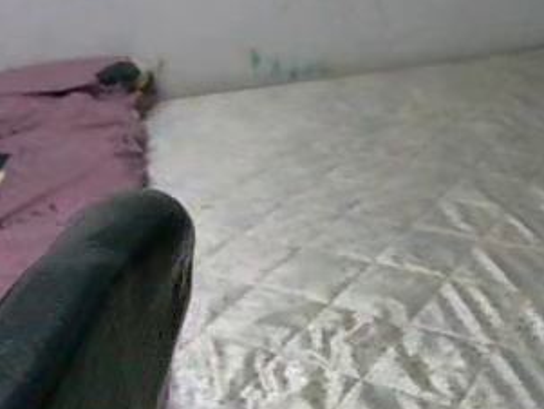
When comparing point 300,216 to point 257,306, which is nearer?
point 257,306

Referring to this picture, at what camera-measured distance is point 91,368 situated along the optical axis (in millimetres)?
72

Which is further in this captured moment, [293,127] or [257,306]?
[293,127]

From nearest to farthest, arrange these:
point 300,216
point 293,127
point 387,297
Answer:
point 387,297 → point 300,216 → point 293,127

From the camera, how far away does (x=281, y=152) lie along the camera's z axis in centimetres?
115.3

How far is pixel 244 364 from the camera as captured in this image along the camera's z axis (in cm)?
71.2

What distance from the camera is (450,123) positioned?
1.197 meters

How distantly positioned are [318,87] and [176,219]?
4.401 ft

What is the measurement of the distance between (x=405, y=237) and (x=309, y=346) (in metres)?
0.227

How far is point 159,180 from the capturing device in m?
1.105

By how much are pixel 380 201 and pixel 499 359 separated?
1.142 ft

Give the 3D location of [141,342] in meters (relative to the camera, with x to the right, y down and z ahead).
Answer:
(-0.014, 0.015, 0.086)

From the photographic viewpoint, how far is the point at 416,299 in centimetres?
77.0

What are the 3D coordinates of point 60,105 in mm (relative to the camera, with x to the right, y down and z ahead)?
(-339, -161, 1262)

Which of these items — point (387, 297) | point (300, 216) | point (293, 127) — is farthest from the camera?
point (293, 127)

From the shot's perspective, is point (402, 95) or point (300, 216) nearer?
point (300, 216)

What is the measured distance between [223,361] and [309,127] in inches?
23.51

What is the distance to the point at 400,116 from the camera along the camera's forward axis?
1.243 meters

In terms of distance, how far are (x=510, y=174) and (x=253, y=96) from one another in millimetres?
561

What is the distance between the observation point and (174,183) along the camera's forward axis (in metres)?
1.087

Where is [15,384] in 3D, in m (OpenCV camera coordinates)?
(-0.021, 0.015, 0.065)

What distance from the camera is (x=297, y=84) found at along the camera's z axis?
57.23 inches

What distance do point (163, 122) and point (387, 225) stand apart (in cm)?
54.9
